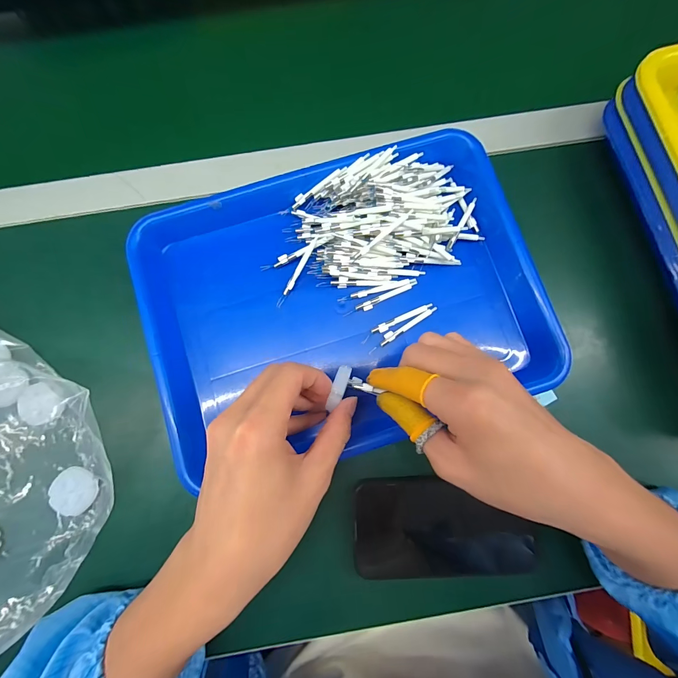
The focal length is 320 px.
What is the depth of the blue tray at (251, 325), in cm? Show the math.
Edge pixels: (150, 359), (528, 250)
Actual span ~ 34.0 cm
Span in the image = sqrt((528 - 150)**2 + (359 - 250)**2) = 393 px
Depth = focal length * actual span / span in the image = 320 * 34.0 / 393 = 27.7 cm
